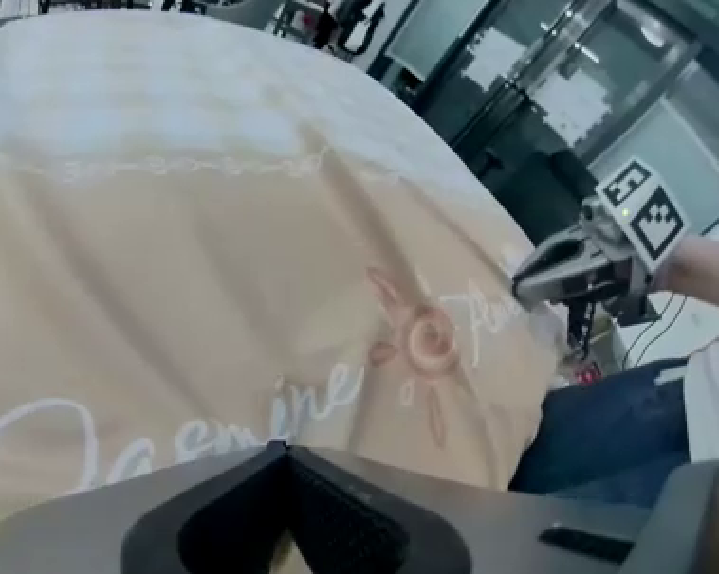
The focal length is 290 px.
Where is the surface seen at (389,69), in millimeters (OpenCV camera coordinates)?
(512, -2716, 3244)

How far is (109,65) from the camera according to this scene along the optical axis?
0.555 ft

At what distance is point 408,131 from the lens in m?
0.48

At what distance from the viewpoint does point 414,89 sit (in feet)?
9.98

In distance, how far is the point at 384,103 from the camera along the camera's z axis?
20.55 inches

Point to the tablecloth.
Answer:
[198,247]

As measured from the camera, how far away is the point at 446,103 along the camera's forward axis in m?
2.76

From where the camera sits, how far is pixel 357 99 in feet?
1.46

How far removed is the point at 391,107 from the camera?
53.4 centimetres

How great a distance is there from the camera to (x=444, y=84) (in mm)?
2727
